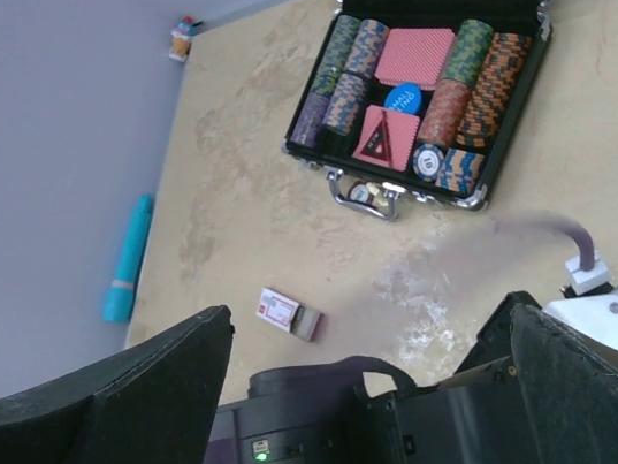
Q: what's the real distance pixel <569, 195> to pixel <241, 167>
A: 48.8 centimeters
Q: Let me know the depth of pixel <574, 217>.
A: 43.8 centimeters
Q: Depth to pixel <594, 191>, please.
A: 43.2 centimeters
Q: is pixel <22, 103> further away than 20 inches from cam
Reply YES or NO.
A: YES
